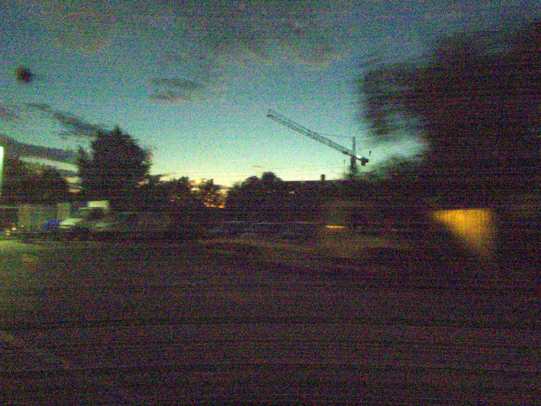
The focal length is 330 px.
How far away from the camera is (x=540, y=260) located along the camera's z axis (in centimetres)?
1284

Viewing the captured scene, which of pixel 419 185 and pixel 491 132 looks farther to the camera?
pixel 419 185

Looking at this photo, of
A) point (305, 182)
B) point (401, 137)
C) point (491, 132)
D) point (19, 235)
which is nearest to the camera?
point (491, 132)

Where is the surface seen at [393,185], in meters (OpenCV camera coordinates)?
(4.33, -0.57, 11.59)

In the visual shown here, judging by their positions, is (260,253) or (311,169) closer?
(260,253)

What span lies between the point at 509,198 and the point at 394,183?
11.2 feet

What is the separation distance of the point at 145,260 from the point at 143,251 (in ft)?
10.7

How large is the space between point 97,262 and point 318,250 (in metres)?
7.72

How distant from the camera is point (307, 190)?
200 feet

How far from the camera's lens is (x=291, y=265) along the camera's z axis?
9616 millimetres

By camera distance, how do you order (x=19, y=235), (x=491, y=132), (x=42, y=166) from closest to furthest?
(x=491, y=132), (x=19, y=235), (x=42, y=166)

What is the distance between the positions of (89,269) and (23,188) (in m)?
39.4

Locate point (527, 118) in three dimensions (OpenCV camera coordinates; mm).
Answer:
(4740, -1492, 6064)

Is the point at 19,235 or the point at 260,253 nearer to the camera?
the point at 260,253

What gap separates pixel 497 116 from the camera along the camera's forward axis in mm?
6588

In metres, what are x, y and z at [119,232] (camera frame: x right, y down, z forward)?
(-9.27, 1.74, 20.46)

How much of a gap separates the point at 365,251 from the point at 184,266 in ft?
19.5

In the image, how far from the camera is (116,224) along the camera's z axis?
802 inches

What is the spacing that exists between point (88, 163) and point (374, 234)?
25941 mm

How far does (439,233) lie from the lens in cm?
1164

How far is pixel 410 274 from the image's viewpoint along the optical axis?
8.19 m

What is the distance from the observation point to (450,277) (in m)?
10.6

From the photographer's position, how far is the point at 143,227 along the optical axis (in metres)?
21.8
